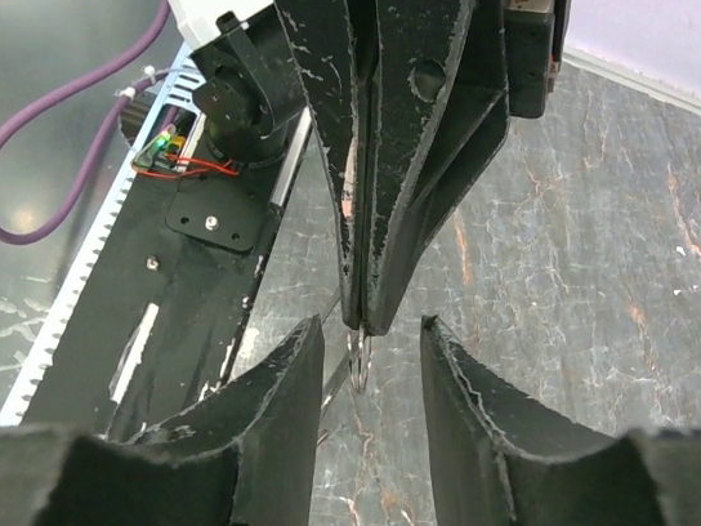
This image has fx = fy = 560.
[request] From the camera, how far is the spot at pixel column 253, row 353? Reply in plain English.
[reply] From where the picture was taken, the spot at pixel column 253, row 353 is about 41.9cm away.
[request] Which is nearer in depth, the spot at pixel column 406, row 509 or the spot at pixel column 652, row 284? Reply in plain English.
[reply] Of the spot at pixel column 406, row 509 and the spot at pixel column 652, row 284, the shallower in depth is the spot at pixel column 406, row 509.
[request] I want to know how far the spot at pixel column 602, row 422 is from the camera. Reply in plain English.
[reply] Relative to the camera, the spot at pixel column 602, row 422 sits at a depth of 45.6cm.
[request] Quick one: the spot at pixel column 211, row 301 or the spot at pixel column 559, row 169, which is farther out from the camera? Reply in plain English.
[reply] When the spot at pixel column 559, row 169 and the spot at pixel column 211, row 301 are compared by camera distance, the farther is the spot at pixel column 559, row 169.
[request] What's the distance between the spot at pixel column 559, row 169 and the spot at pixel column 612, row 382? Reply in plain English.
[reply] As the crow flies, the spot at pixel column 559, row 169 to the spot at pixel column 612, row 382 is 20.9cm.
